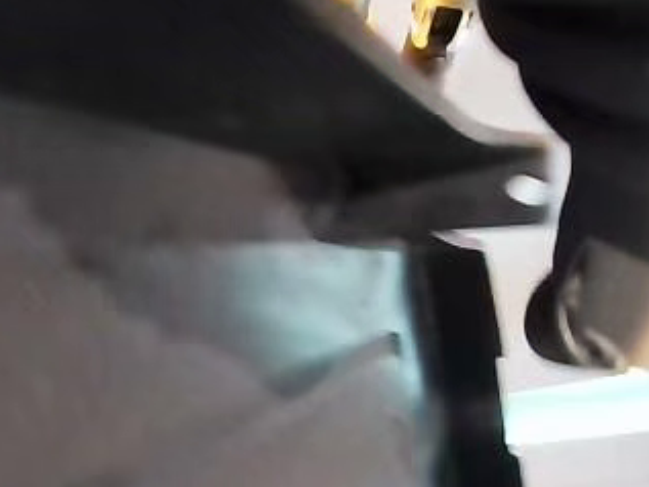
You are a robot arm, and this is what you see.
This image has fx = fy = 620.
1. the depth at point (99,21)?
Roughly 7.7 centimeters from the viewpoint.
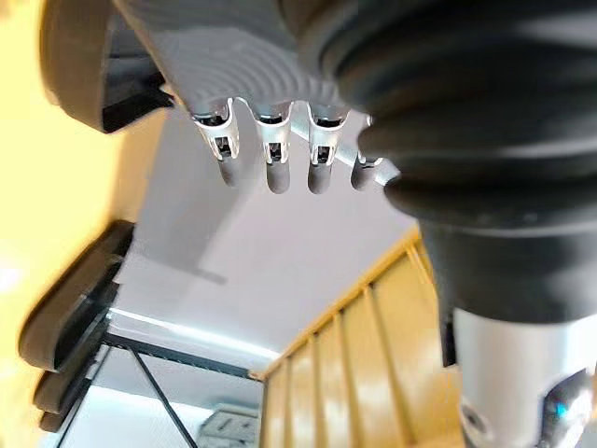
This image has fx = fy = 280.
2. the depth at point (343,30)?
Roughly 6.4 centimeters from the viewpoint.
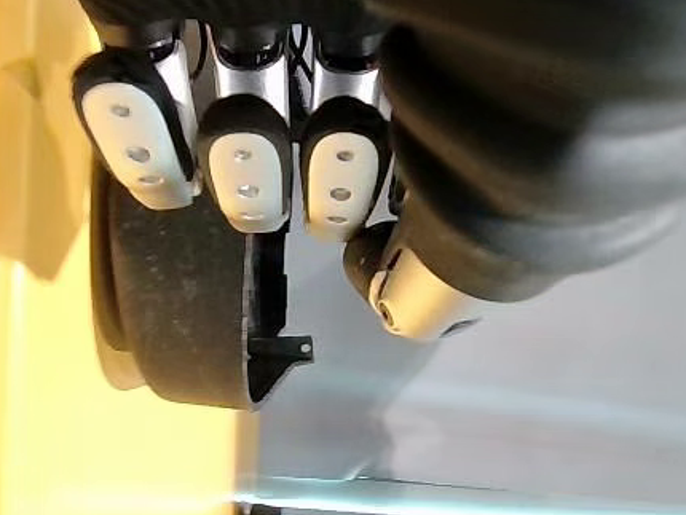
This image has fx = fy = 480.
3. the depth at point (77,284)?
Roughly 13.4 centimeters from the viewpoint.
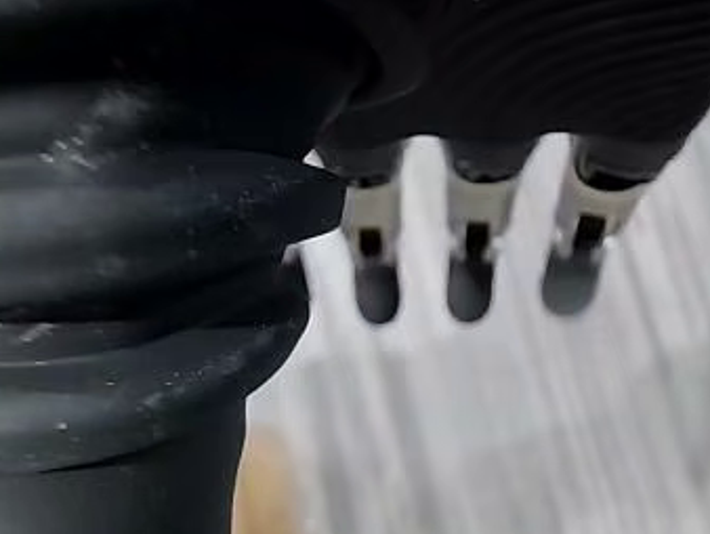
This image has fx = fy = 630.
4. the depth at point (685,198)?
Roughly 57.7 centimeters from the viewpoint.
